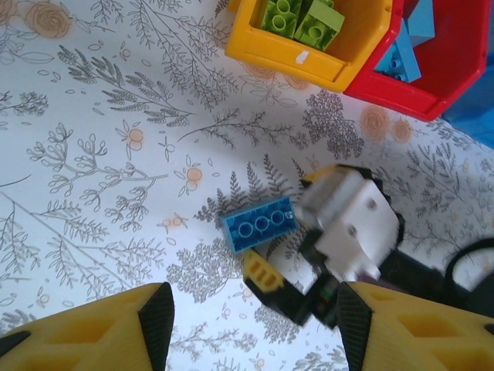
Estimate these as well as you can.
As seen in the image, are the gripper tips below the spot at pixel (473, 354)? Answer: no
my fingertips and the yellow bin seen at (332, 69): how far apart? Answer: 23.5 cm
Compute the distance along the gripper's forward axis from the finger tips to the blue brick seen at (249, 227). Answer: 15.2 cm
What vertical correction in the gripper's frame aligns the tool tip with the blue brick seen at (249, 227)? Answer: 7.6 cm down
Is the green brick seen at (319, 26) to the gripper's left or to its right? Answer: right
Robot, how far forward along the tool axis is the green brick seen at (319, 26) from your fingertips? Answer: 22.9 cm
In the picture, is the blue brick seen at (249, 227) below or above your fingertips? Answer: above
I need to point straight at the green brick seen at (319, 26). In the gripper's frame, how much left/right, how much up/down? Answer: 5.9 cm to the right / 8.3 cm up
